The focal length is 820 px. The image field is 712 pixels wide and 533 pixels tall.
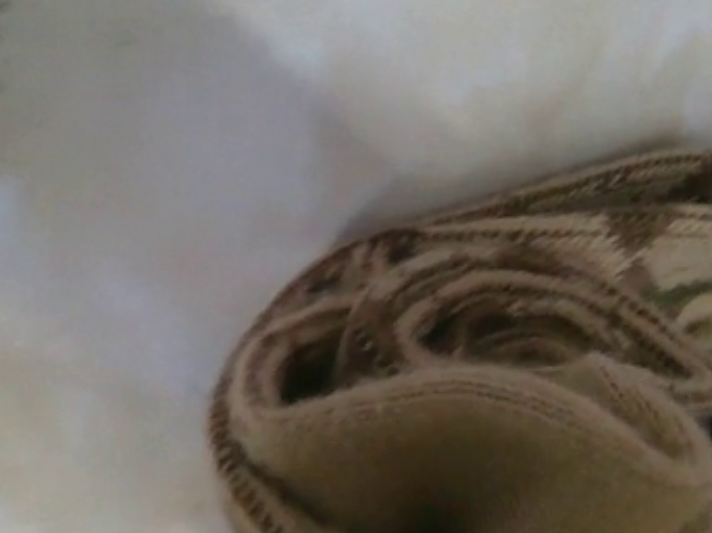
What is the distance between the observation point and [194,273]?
96mm

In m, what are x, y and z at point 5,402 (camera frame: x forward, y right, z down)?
(0.091, -0.040, 0.016)

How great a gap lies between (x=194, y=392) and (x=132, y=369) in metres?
0.011

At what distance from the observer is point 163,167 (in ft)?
0.282

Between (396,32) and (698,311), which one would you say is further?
(698,311)

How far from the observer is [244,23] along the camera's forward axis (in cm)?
8.2

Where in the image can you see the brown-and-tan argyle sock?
(527, 450)

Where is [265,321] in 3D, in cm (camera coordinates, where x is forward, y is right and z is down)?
(10.1, -1.1, 0.7)

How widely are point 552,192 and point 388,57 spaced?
0.036 meters

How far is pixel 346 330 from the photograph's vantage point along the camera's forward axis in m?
0.096

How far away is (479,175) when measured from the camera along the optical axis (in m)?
0.113

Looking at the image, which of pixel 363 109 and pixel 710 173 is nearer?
pixel 363 109

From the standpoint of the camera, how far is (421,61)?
9.7 centimetres

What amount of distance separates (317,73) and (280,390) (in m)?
0.035

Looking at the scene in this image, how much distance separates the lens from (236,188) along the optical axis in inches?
3.64

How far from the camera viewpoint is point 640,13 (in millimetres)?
112

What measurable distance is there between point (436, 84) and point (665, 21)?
38 mm

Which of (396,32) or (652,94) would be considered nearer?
(396,32)
